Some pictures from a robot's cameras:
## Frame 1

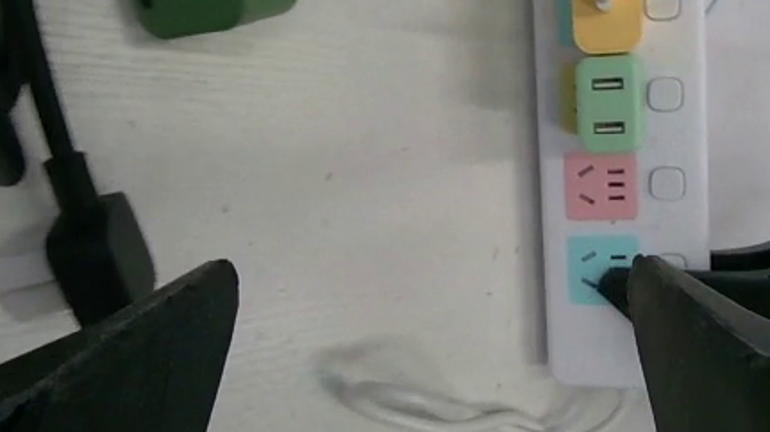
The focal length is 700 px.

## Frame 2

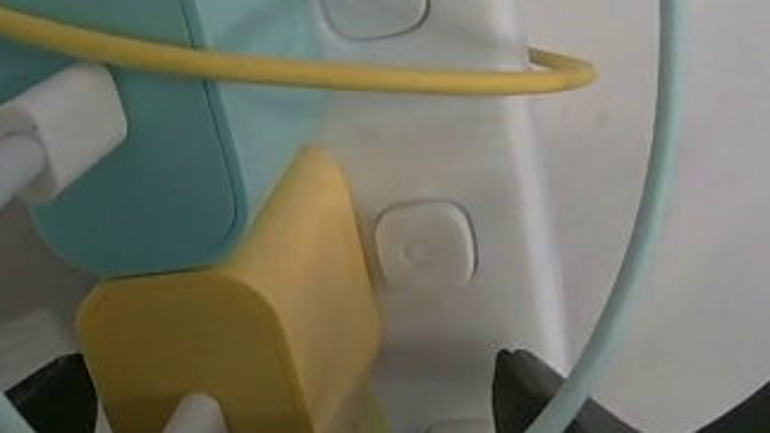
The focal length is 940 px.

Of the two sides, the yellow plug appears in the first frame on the right.
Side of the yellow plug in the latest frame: left.
